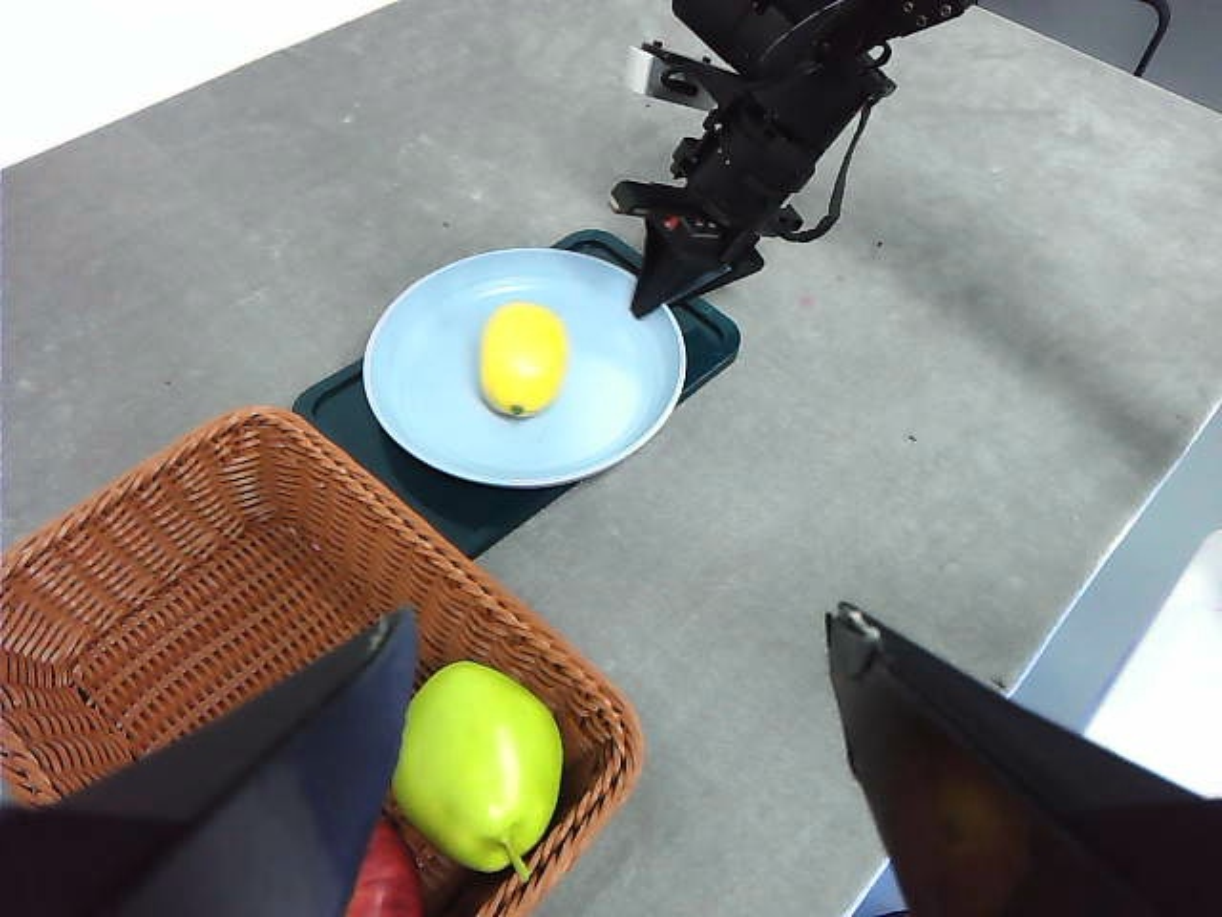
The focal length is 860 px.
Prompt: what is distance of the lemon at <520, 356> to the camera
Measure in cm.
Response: The lemon at <520, 356> sits about 52.1 centimetres away.

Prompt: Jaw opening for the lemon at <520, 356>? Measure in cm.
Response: My estimate is 5.5 centimetres.

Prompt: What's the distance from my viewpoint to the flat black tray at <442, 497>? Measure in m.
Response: That's 0.516 metres.

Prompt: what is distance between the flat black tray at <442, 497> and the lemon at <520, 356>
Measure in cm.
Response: About 9.7 centimetres apart.

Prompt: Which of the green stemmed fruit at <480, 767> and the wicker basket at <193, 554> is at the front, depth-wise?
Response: The green stemmed fruit, by the look of it.

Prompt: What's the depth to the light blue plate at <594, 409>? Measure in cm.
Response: Approximately 55.7 centimetres.

